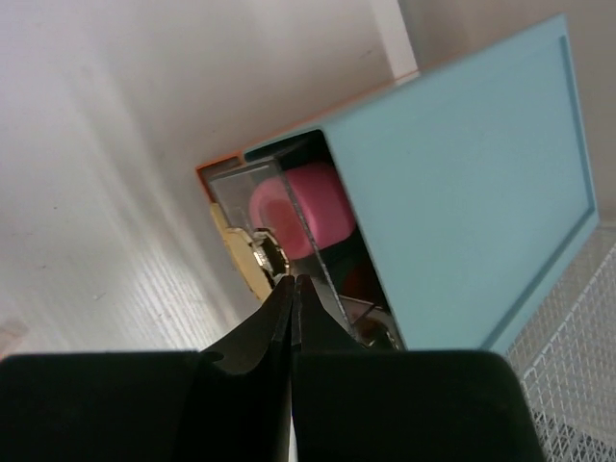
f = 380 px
Prompt: Could you tell me how far apart the spot at pixel 175,261 and the spot at pixel 557,80 really are?
Response: Best guess: 28.5 cm.

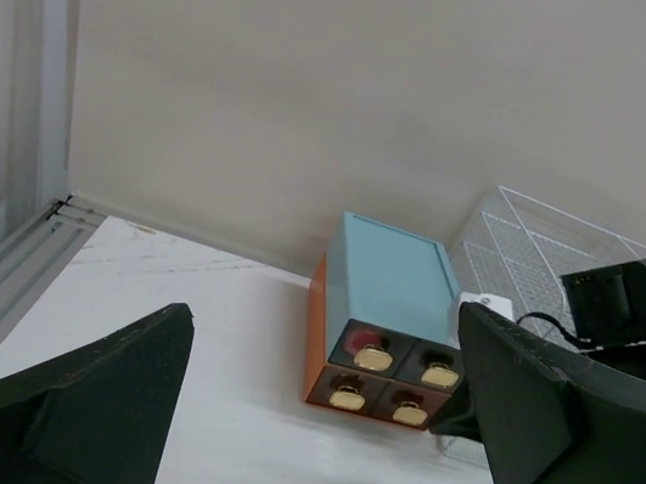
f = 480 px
Prompt: Could you tell me how far apart the spot at pixel 142,477 and the spot at pixel 65,454 really are?
Response: Best guess: 3.6 cm.

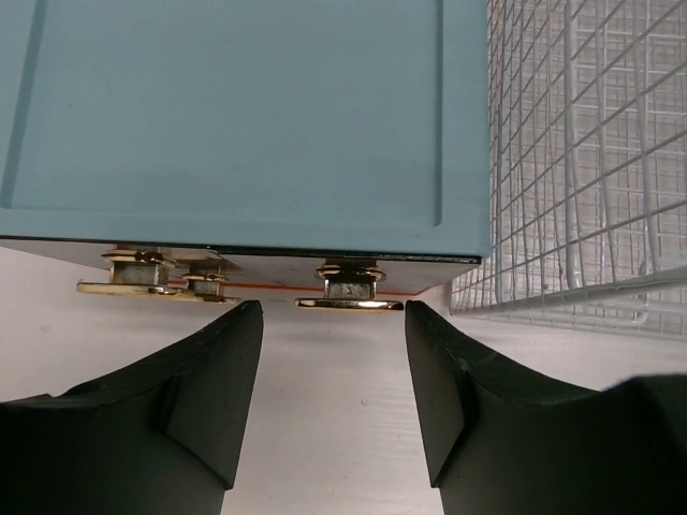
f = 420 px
Prompt: Could you tell me how far apart the spot at pixel 225,163 and the spot at pixel 394,384 really are?
Response: Best guess: 17.8 cm.

